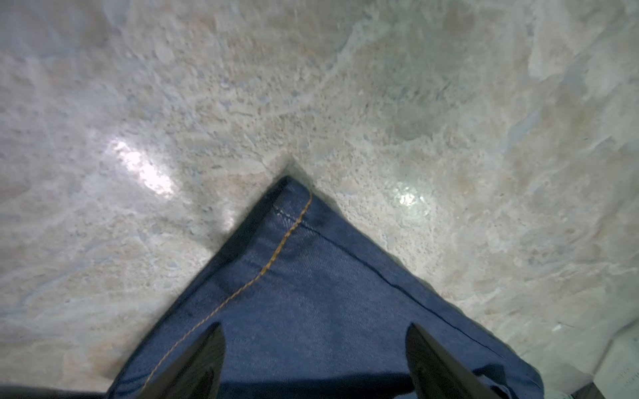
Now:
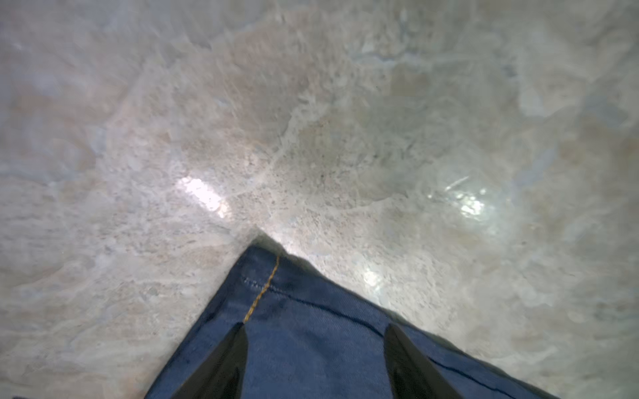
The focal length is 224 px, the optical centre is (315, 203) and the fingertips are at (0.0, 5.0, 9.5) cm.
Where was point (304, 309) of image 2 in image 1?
[328, 248]
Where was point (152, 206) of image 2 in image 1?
[176, 115]
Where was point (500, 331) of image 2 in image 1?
[468, 275]
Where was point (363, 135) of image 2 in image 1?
[411, 67]
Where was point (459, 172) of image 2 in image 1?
[475, 120]
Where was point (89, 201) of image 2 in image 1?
[88, 95]
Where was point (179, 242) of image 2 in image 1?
[201, 166]
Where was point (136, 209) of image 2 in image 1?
[154, 116]
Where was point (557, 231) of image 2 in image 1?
[524, 185]
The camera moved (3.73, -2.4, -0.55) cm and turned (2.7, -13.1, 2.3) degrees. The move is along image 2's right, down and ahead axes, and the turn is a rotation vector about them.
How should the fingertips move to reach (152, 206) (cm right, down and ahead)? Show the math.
In image 1: (176, 115)
Lens distortion: small
Corrected for the turn = (176, 115) rotated by (-2.7, 13.1, -2.3) degrees = (238, 139)
Disparity in x = 238 − 152 = 86 px
Pixels from centre = 238 − 315 = -77 px
Depth = (focal length × move right − pixels from centre × move ahead) / disparity = (224 × 3.73 − (-77) × (-0.55)) / 86 = (835.52 − 42.35) / 86 = 793.17 / 86 = 9.2 cm
Right of the camera = (x − centre x) × depth / focal length = (152 − 315) × 9.2 / 224 = -6.7 cm
Down from the camera = (y − centre y) × depth / focal length = (206 − 203) × 9.2 / 224 = 0.1 cm
From the fingertips = (right, down, depth) − fingertips = (-6.7, 0.1, 9.2) − (0.0, 5.0, 9.5) = (-6.7, -4.9, -0.3) cm
Between the fingers? no
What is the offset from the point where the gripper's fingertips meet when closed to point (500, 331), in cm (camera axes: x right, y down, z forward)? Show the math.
In image 1: (468, 275)
Lens distortion: small
Corrected for the turn = (468, 275) rotated by (-2.7, 13.1, -2.3) degrees = (567, 296)
Disparity in x = 567 − 500 = 67 px
Pixels from centre = 567 − 315 = 252 px
Depth = (focal length × move right − pixels from centre × move ahead) / disparity = (224 × 3.73 − 252 × (-0.55)) / 67 = (835.52 − (-138.6)) / 67 = 974.12 / 67 = 14.5 cm
Right of the camera ≈ 12.0 cm
Down from the camera ≈ 7.7 cm
From the fingertips = (right, down, depth) − fingertips = (12.0, 7.7, 14.5) − (0.0, 5.0, 9.5) = (12.0, 2.7, 5.0) cm
Between the fingers? no
